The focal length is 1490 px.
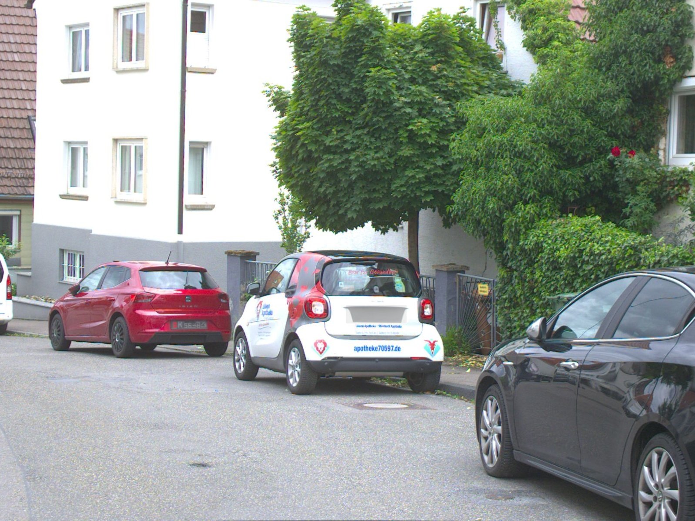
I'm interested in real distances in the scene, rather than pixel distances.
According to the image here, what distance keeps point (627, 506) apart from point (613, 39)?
1159 centimetres

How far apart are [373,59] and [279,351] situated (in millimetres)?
5865

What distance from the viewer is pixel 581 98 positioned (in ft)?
58.3

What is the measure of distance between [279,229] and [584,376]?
24108 mm

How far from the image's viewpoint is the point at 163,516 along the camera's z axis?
27.4 ft

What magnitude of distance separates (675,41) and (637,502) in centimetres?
1078

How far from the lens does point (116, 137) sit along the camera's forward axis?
33.3m

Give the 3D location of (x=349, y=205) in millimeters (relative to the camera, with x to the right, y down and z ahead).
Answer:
(38, -821, 22241)

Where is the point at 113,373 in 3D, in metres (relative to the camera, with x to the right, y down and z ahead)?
(-2.88, 1.38, 18.30)

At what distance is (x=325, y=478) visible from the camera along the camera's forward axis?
9651 mm

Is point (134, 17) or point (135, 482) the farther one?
point (134, 17)

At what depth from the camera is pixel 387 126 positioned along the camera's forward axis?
2105cm

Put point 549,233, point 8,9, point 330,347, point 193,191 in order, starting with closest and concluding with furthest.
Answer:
point 330,347 < point 549,233 < point 193,191 < point 8,9

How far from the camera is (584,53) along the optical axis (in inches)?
853

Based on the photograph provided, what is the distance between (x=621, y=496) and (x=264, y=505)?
2083mm

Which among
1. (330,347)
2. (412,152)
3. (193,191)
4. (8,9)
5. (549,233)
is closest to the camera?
(330,347)

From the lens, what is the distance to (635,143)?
1799 centimetres

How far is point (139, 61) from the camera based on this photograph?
32389mm

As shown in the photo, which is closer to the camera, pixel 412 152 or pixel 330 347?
pixel 330 347

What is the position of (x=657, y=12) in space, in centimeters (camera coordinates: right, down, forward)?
(371, -294, 1784)

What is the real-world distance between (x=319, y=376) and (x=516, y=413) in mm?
6007

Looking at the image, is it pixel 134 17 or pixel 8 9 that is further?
pixel 8 9

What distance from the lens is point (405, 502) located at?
9.02 metres
